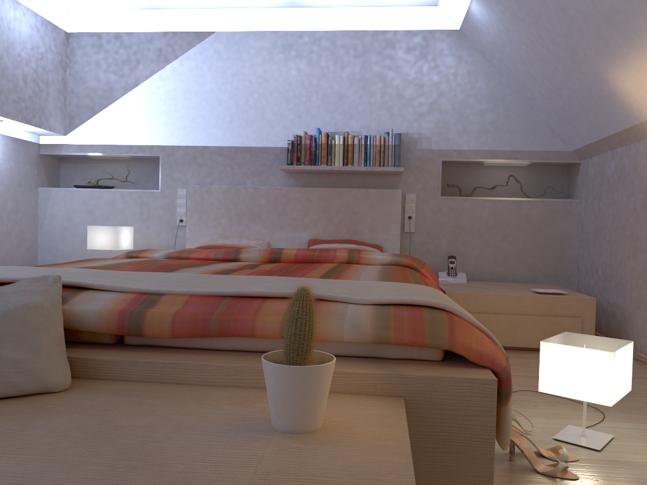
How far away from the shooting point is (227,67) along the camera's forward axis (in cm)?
439

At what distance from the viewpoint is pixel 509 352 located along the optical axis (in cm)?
323

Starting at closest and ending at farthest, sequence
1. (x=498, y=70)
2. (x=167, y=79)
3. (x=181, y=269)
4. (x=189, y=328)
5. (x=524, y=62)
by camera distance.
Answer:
1. (x=189, y=328)
2. (x=181, y=269)
3. (x=524, y=62)
4. (x=498, y=70)
5. (x=167, y=79)

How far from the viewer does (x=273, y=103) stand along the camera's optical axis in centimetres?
435

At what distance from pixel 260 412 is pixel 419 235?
10.7ft

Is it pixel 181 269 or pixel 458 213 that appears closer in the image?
pixel 181 269

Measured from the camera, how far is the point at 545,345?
6.07 feet

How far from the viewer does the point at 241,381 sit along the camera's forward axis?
1.32 metres

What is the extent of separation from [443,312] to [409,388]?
10.2 inches

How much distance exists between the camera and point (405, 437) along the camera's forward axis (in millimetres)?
1032

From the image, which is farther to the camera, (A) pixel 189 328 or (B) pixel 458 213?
(B) pixel 458 213

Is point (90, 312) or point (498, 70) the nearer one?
point (90, 312)

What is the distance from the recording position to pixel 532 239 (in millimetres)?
4184

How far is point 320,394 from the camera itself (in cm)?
104

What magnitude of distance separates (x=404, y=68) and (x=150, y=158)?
2210mm

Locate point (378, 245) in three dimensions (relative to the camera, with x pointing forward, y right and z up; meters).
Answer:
(4.17, 0.41, -0.02)

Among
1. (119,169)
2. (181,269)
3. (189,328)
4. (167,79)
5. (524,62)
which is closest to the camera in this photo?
(189,328)

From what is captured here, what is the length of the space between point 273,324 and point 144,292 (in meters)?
0.42

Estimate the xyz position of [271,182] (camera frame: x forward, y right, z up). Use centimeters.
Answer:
(437, -41, 47)

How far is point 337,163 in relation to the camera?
412 centimetres

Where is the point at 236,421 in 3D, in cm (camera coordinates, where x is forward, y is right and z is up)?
(109, -17, -35)

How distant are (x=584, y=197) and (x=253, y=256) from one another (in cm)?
247

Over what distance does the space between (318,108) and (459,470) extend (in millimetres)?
3438
